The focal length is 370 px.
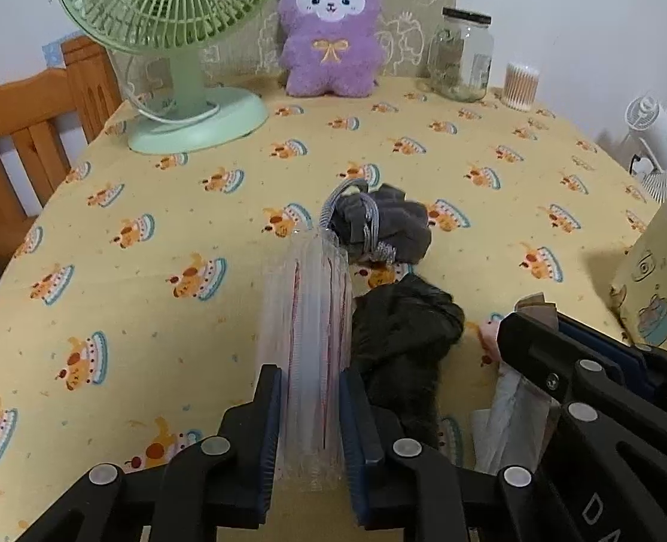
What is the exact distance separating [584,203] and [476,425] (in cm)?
27.5

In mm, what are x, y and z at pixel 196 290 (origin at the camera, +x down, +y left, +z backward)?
(11, 81, -209)

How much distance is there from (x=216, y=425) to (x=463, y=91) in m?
0.520

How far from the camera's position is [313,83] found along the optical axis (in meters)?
0.441

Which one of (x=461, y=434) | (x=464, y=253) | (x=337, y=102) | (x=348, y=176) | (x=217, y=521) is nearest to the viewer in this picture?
(x=217, y=521)

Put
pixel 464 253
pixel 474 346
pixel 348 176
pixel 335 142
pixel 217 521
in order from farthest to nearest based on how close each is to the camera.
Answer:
pixel 335 142
pixel 348 176
pixel 464 253
pixel 474 346
pixel 217 521

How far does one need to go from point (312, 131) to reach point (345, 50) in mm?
148

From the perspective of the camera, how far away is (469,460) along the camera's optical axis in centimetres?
14.2

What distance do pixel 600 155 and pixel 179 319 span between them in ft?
1.774

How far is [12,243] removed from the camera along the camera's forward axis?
57.5 centimetres

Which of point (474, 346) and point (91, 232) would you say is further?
point (91, 232)

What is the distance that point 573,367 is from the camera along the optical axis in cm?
8.6

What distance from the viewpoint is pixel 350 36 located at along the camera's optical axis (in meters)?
0.408

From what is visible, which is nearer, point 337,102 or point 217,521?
point 217,521

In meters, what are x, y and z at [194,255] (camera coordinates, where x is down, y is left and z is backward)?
(-0.010, 0.092, -0.231)

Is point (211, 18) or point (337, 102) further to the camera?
point (337, 102)

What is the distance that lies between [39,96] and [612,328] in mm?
772

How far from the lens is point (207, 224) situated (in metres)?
0.255

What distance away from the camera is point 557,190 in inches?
12.34

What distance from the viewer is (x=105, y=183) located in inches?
11.92

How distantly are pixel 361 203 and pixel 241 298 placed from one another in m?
0.087

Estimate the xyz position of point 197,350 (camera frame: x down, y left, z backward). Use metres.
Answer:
(0.042, 0.070, -0.180)

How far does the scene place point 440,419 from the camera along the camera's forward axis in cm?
15.8
